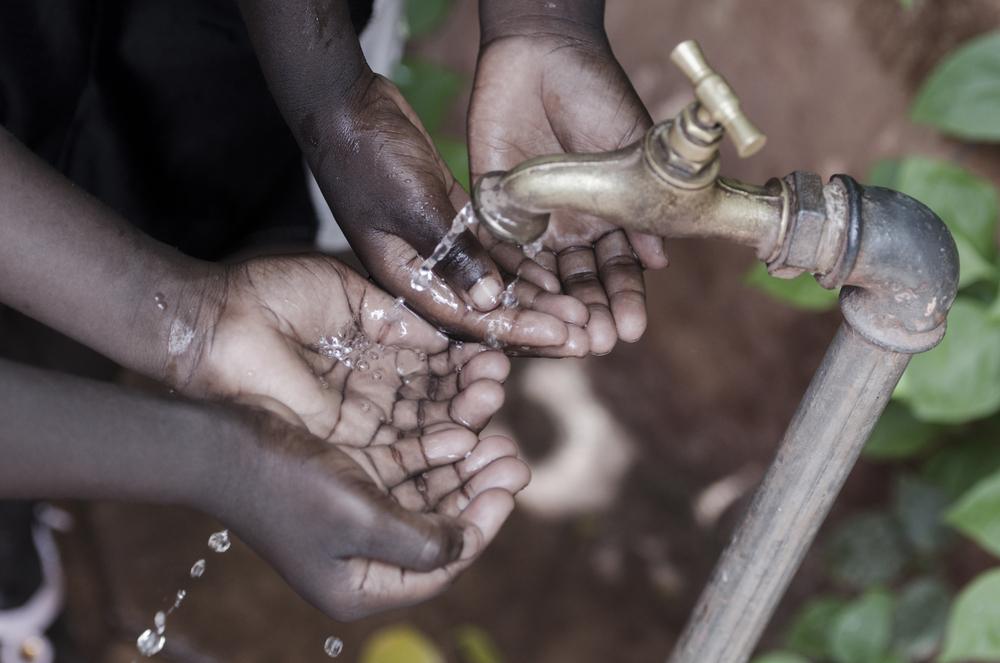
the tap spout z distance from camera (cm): 44.5
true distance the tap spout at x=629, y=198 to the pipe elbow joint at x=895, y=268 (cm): 7.8
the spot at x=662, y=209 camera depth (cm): 44.6
